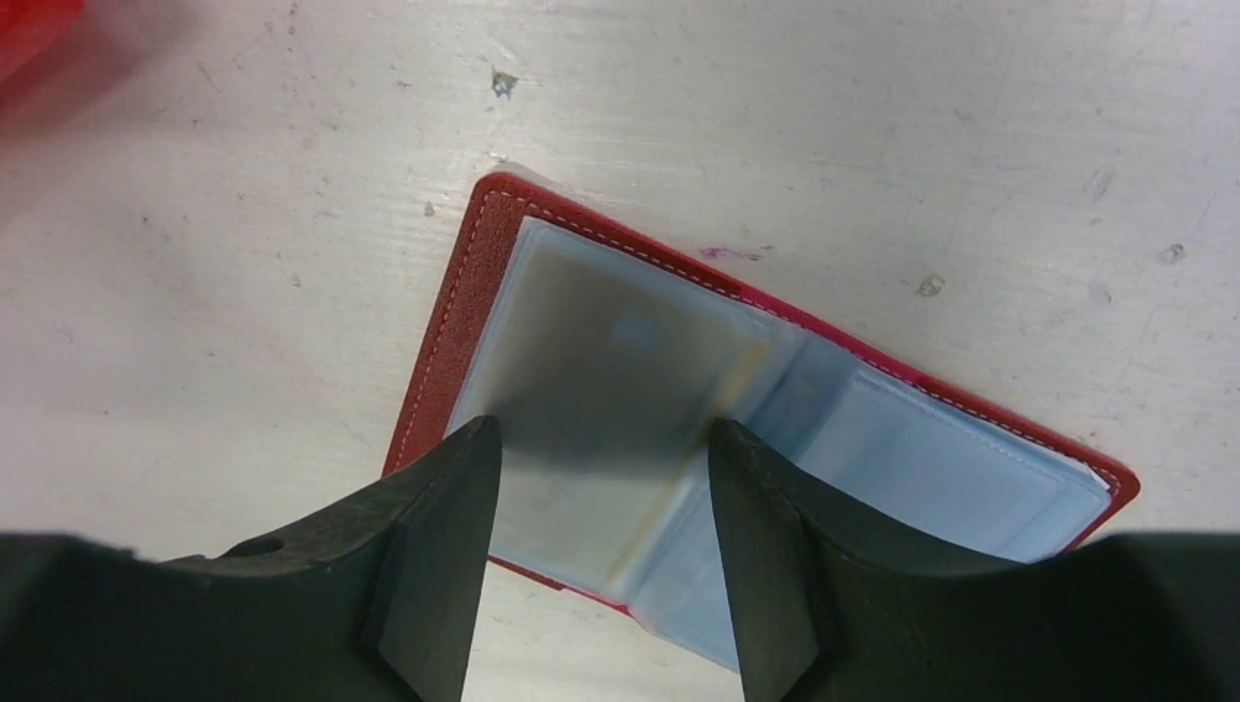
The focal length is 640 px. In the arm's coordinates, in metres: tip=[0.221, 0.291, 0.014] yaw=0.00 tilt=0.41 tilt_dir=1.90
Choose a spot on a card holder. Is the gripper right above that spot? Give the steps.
Card holder: at (907, 439)
Going straight down, the gripper lands at: (604, 419)
Error right in the picture ≈ 0.068 m
Error up in the picture ≈ 0.002 m
Picture right, in the arm's axes = (cos(yaw), sin(yaw)) = (cos(0.00), sin(0.00)) = (1.000, 0.000)
Picture up, in the arm's axes = (-sin(yaw), cos(yaw)) = (0.000, 1.000)
Move = error right × picture right + error up × picture up = 0.068 × (1.000, 0.000) + 0.002 × (0.000, 1.000) = (0.068, 0.002) m
New position = tip + move = (0.221, 0.291) + (0.068, 0.002) = (0.289, 0.293) m
Distance to move = √(0.068² + 0.002²) = 0.068 m
Lined up (within 0.02 m)? 0.068 ≥ 0.02, so no
